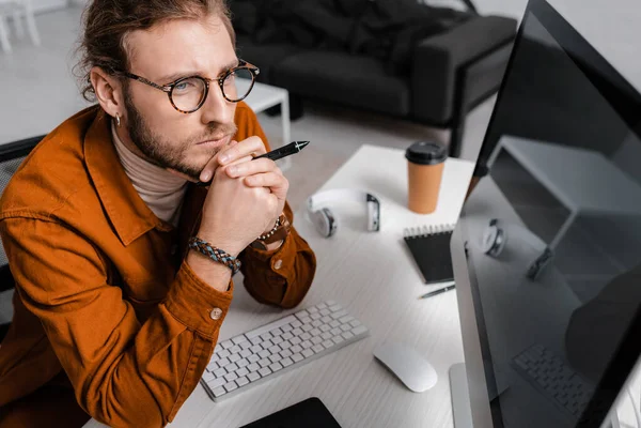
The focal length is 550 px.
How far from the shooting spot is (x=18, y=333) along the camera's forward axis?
3.42ft

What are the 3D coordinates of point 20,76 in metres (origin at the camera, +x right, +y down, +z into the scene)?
(-2.41, -1.10, 4.44)

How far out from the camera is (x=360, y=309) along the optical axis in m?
1.07

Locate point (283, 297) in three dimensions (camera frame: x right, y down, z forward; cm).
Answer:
(-7, 16, 105)

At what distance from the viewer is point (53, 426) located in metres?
1.02

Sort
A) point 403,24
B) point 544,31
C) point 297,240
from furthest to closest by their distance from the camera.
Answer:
point 403,24 > point 297,240 > point 544,31

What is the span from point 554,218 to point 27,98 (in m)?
4.20

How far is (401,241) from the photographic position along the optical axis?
127cm

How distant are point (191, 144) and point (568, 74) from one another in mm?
570

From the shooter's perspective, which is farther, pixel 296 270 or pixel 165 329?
pixel 296 270

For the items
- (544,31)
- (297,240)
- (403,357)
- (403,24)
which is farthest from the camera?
(403,24)

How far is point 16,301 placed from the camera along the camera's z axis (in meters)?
1.06

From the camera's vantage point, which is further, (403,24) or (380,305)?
(403,24)

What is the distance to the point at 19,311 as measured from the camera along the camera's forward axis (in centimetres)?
104

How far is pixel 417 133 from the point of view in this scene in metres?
3.32

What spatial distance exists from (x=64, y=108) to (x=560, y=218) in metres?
3.86

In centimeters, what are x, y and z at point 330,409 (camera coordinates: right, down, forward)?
(2, 31, 87)

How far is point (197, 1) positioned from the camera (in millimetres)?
876

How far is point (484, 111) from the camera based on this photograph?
3.60m

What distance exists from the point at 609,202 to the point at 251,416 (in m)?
0.61

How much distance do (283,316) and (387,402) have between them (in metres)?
0.28

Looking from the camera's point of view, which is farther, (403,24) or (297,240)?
(403,24)

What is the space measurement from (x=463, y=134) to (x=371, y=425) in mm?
2423
